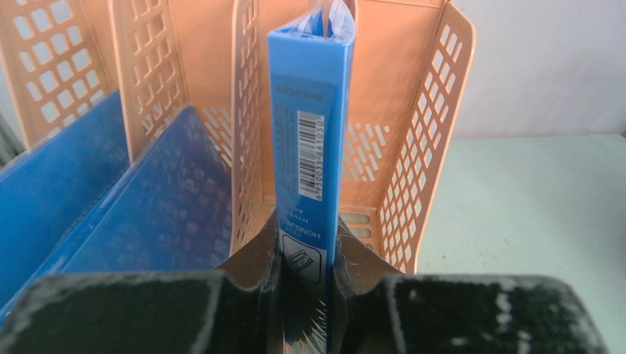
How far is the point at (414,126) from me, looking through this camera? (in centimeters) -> It's 31.6 centimeters away.
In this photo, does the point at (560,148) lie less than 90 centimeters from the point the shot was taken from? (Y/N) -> Y
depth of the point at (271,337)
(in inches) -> Close to 2.4 inches.
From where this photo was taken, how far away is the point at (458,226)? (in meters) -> About 0.447 meters from the camera.
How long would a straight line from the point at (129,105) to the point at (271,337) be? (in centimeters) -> I'd say 23.1 centimeters.
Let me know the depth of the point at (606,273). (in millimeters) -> Somewhere near 412 millimeters.
